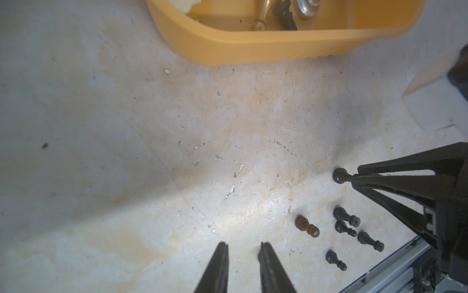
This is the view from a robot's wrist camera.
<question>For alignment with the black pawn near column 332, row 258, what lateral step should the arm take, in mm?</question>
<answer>Around 124 mm right.</answer>
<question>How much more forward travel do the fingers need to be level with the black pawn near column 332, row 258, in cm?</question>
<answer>Close to 7.1 cm.</answer>
